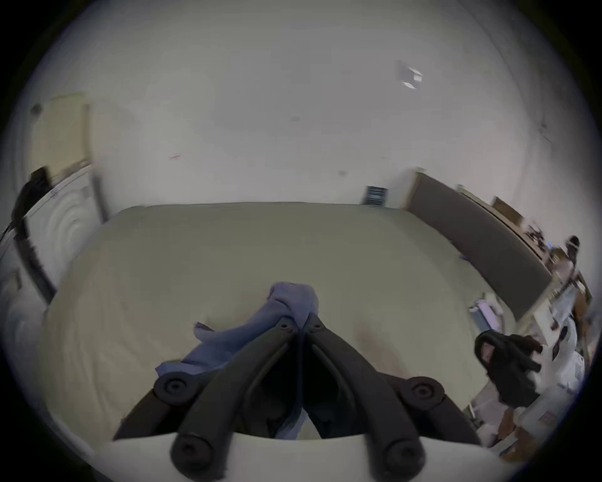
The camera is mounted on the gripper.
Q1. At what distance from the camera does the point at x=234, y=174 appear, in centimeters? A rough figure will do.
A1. 88

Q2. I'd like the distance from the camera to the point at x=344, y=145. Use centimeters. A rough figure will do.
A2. 92

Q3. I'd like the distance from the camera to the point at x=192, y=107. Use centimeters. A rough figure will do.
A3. 61

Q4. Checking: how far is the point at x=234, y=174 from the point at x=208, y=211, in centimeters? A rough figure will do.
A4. 24

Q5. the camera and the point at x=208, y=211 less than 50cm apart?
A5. Nope.

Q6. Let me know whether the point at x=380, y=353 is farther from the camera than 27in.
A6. Nope.

